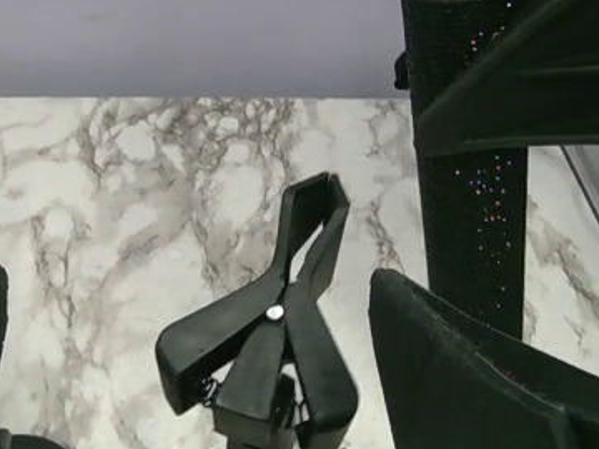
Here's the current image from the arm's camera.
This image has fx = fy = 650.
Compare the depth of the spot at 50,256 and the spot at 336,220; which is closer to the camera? The spot at 336,220.
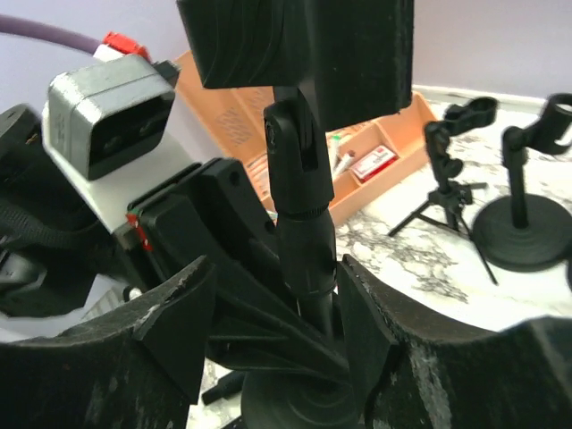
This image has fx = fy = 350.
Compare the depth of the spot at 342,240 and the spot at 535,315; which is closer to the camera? The spot at 535,315.
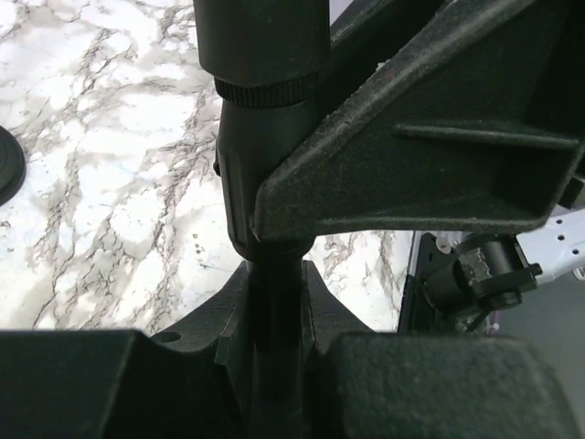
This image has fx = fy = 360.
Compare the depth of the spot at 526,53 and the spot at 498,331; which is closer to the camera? The spot at 526,53.
